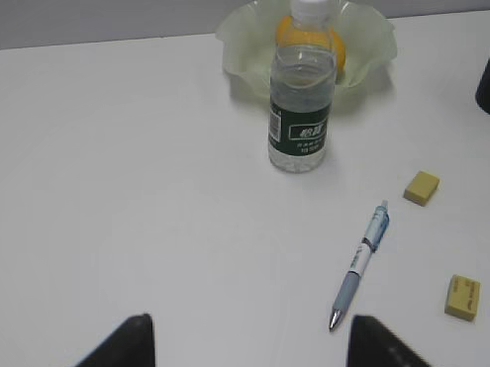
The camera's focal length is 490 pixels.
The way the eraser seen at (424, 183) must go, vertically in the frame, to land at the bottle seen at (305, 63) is up.
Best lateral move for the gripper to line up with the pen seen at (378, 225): right.
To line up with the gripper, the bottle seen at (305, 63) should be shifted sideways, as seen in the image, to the left.
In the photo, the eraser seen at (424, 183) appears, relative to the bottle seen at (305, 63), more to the right.
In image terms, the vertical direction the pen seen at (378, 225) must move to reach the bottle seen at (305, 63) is up.
